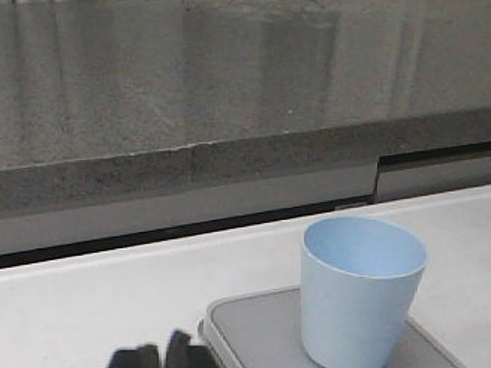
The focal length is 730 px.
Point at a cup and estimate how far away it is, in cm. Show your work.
Location: (379, 265)
Opposite edges: (301, 294), (413, 294)
Size in the image = 413 - 301 = 112 px
Actual size: about 6.7 cm
Distance from the camera = focal length * actual size / size in the image = 730 * 6.7 / 112 = 43.7 cm
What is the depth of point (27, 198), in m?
0.623
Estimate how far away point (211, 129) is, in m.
0.690
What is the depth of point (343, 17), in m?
1.110
